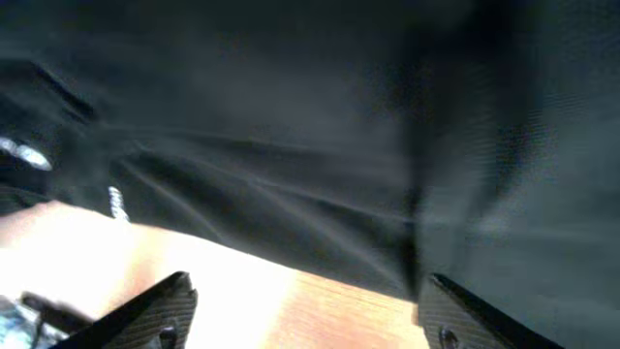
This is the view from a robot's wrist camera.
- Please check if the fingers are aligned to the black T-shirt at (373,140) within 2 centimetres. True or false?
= false
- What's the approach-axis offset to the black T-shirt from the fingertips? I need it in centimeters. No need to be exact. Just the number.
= 6
